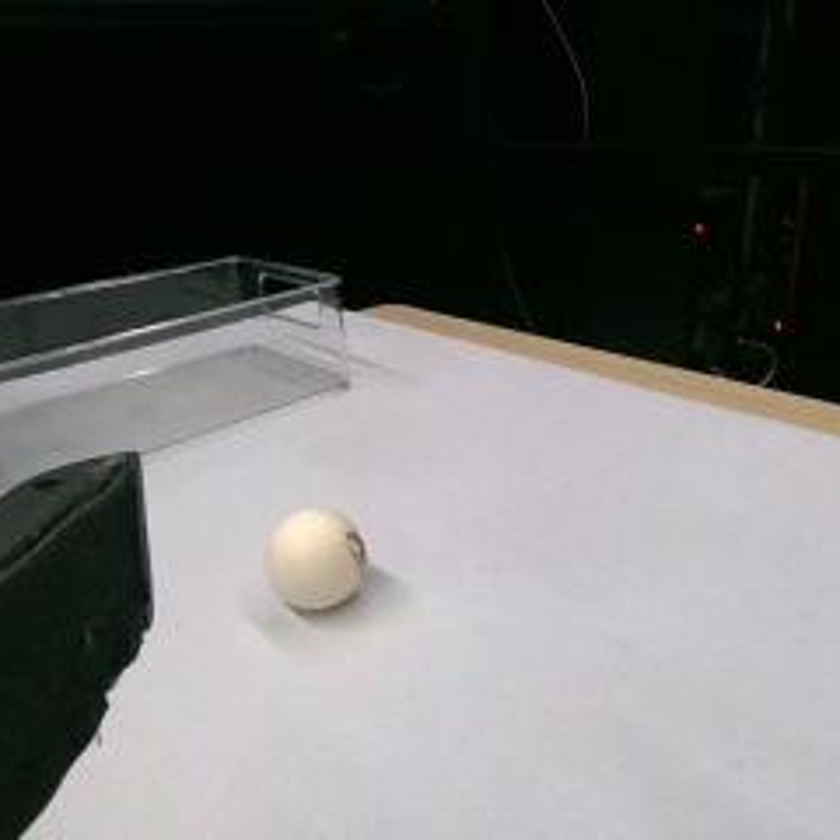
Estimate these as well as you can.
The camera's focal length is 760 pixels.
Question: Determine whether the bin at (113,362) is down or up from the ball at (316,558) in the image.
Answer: up

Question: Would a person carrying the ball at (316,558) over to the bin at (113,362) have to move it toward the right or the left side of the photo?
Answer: left

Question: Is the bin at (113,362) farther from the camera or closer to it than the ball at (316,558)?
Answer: farther

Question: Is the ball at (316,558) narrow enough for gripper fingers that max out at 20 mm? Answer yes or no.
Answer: no

